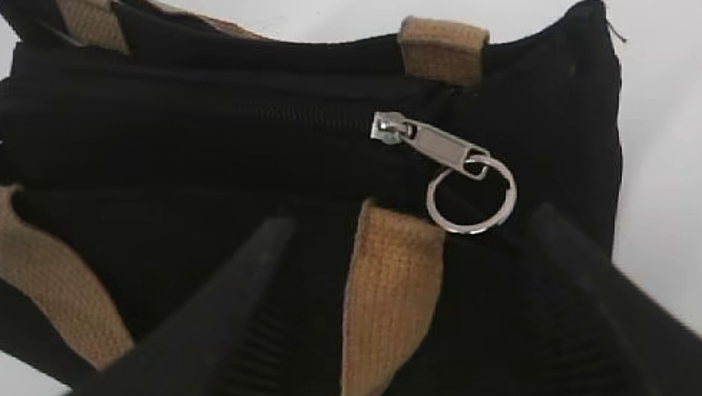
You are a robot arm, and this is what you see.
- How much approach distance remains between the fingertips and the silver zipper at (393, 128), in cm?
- 7.0 cm.
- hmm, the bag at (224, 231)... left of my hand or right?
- Left.
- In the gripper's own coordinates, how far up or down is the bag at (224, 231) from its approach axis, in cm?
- 4.0 cm down.
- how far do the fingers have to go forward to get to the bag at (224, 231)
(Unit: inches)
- 3.0 in.
